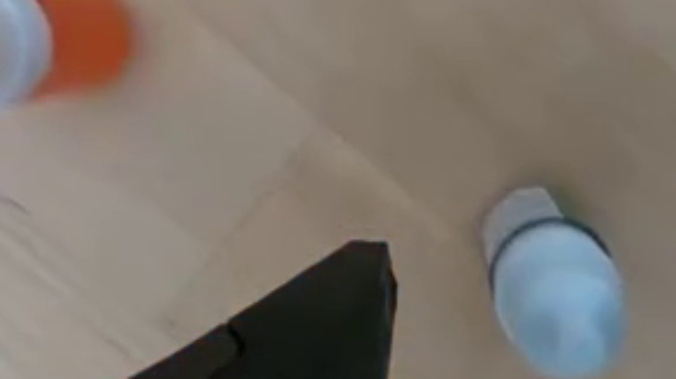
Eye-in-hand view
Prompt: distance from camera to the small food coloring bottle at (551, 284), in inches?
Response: 3.5 in

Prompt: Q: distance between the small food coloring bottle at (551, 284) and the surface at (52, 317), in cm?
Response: 9.4 cm

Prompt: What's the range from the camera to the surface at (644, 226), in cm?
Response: 12.5 cm

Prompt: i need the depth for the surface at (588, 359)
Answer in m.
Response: 0.086 m

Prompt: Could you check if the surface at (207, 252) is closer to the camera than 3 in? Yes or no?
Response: No

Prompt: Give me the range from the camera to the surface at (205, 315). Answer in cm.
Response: 14.2 cm

